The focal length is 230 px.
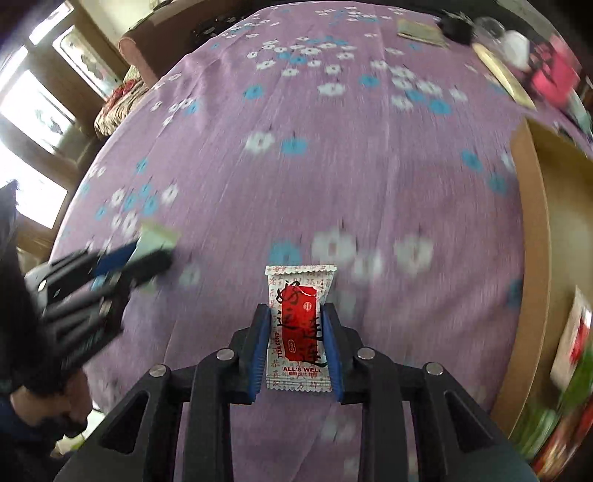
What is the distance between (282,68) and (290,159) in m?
0.159

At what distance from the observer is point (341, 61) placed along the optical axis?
19.5cm

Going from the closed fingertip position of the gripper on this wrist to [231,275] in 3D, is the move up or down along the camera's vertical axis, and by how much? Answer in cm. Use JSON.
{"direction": "up", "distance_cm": 2.0}

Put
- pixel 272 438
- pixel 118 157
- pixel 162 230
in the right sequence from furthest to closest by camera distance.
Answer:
pixel 118 157 > pixel 162 230 > pixel 272 438

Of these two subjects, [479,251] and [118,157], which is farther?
[118,157]

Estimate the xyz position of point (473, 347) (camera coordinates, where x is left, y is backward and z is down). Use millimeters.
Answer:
(-110, -100, 60)

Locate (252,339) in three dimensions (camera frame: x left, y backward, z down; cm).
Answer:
(1.8, -8.8, 3.6)

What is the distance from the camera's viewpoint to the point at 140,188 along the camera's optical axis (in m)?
0.197

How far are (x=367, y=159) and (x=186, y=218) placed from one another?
0.147 metres

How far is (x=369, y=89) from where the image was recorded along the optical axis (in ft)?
0.566

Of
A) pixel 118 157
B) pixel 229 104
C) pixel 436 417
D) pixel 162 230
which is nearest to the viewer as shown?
pixel 436 417

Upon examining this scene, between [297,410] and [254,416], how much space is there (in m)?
0.029

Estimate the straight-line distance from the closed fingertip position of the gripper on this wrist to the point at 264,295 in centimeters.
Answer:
2.4

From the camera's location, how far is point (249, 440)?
10.9 centimetres

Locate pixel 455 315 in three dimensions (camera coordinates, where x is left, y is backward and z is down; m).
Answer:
(-0.097, -0.109, 0.039)

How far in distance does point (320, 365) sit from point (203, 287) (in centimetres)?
9.3

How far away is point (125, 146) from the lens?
0.235 metres

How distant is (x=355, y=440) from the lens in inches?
3.88

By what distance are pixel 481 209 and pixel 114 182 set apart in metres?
0.384

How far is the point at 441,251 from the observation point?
0.122m

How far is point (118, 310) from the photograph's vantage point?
96 mm

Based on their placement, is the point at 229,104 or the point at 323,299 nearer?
the point at 323,299

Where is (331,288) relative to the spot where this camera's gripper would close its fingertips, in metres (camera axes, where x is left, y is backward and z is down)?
(-0.020, -0.002, -0.014)

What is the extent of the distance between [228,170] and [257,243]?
72mm

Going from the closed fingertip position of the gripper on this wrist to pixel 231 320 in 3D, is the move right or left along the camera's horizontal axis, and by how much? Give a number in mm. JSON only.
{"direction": "left", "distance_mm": 42}

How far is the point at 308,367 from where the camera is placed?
0.111 m

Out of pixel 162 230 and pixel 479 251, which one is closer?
pixel 479 251
